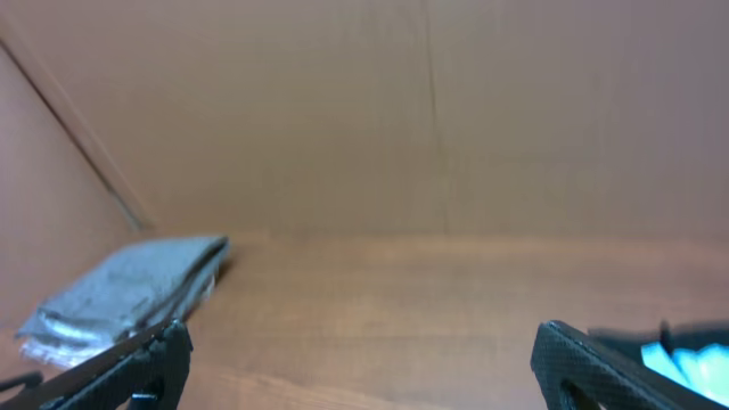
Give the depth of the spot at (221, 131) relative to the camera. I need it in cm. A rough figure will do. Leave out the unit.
78

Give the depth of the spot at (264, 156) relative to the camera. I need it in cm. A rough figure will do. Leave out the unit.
78

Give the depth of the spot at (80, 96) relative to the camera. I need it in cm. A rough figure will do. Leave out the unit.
84

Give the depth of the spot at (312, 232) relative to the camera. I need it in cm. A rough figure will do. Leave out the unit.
87

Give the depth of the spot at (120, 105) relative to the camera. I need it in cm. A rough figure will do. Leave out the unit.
82

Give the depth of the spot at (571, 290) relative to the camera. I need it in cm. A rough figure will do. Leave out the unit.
58

